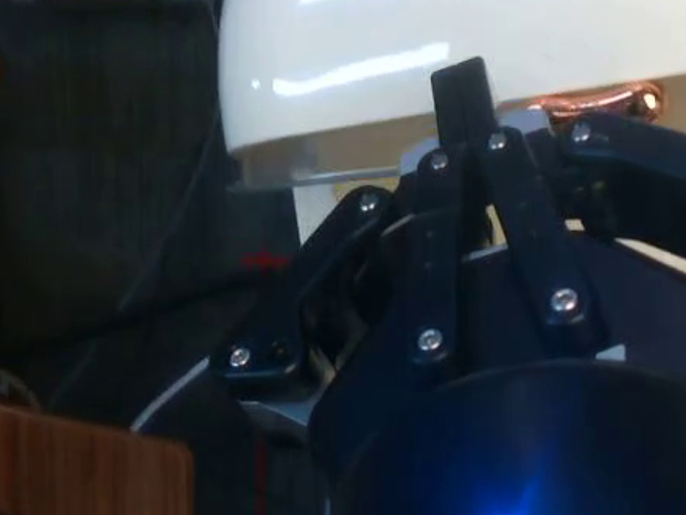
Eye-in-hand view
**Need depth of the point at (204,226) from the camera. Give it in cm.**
157.4

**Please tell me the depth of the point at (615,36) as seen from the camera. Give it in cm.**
26.0

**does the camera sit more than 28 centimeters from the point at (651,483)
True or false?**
false

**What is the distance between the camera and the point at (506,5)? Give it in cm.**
27.1

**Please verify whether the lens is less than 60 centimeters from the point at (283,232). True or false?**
false

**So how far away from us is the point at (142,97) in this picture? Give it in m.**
1.624

